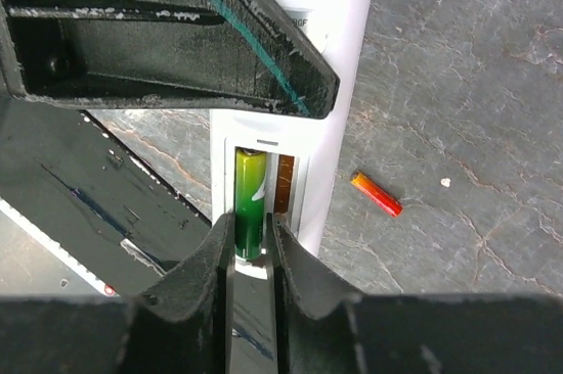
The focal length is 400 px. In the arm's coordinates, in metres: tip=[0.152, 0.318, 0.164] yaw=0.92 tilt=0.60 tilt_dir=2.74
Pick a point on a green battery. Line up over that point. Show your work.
Green battery: at (251, 160)
Going straight down, the gripper lands at: (249, 220)
Offset right in the picture ≈ 0.004 m
Offset up in the picture ≈ 0.027 m
Picture right, in the arm's axes = (cos(yaw), sin(yaw)) = (cos(0.92), sin(0.92)) = (0.606, 0.796)
Picture up, in the arm's axes = (-sin(yaw), cos(yaw)) = (-0.796, 0.606)
Move = offset right · picture right + offset up · picture up = 0.004 · (0.606, 0.796) + 0.027 · (-0.796, 0.606) = (-0.019, 0.020) m
Goal = tip + move = (0.152, 0.318) + (-0.019, 0.020) = (0.133, 0.338) m
Distance to move = √((-0.019)² + 0.020²) = 0.028 m
Lined up already (within 0.02 m)? 0.028 ≥ 0.02, so no
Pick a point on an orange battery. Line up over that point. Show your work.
Orange battery: at (360, 181)
Going straight down, the gripper lands at: (249, 220)
Offset right in the picture ≈ 0.054 m
Offset up in the picture ≈ -0.030 m (as if seen from straight overhead; perspective puts the point's pixel above the landing spot)
Picture right, in the arm's axes = (cos(yaw), sin(yaw)) = (cos(0.92), sin(0.92)) = (0.606, 0.796)
Picture up, in the arm's axes = (-sin(yaw), cos(yaw)) = (-0.796, 0.606)
Move = offset right · picture right + offset up · picture up = 0.054 · (0.606, 0.796) + (-0.030) · (-0.796, 0.606) = (0.057, 0.025) m
Goal = tip + move = (0.152, 0.318) + (0.057, 0.025) = (0.209, 0.343) m
Distance to move = √(0.057² + 0.025²) = 0.062 m
Lined up already (within 0.02 m)? 0.062 ≥ 0.02, so no
